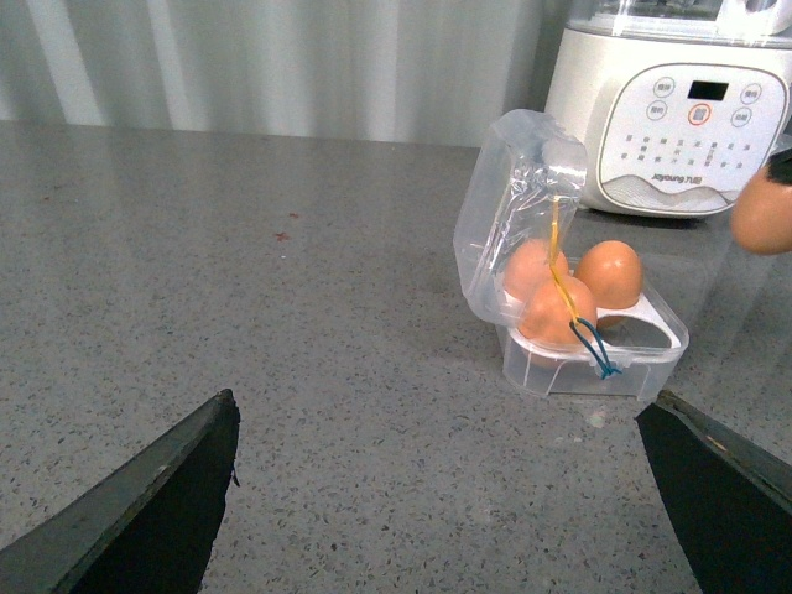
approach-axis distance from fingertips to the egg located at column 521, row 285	14.9 centimeters.
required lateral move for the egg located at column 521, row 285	Right.
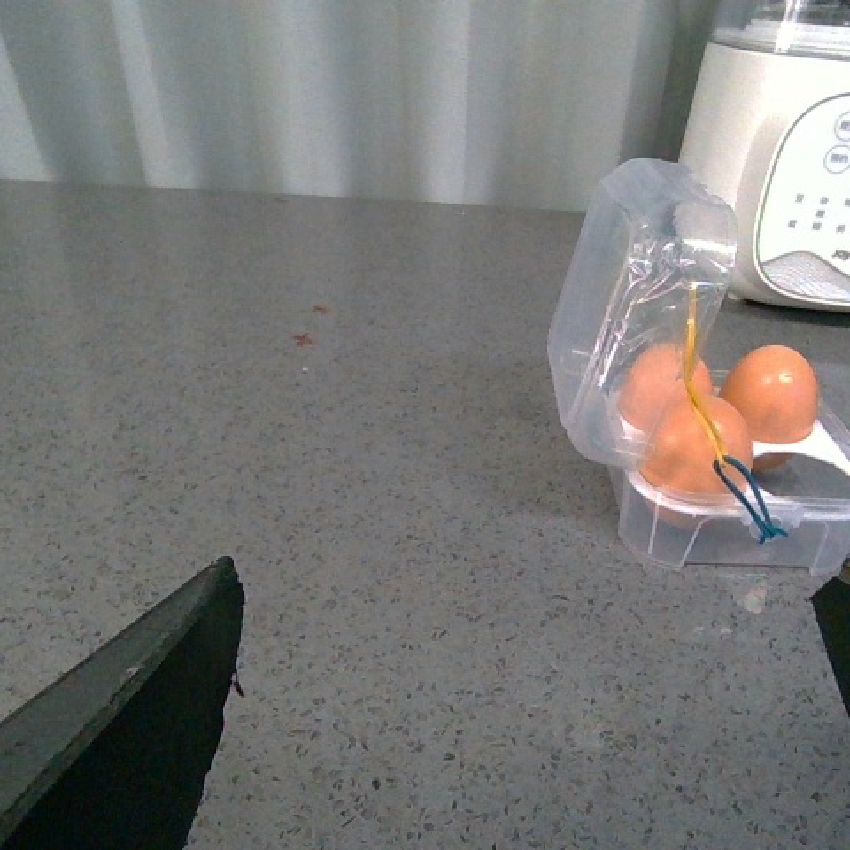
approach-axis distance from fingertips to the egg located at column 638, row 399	14.7 centimeters.
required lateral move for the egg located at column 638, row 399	Right.
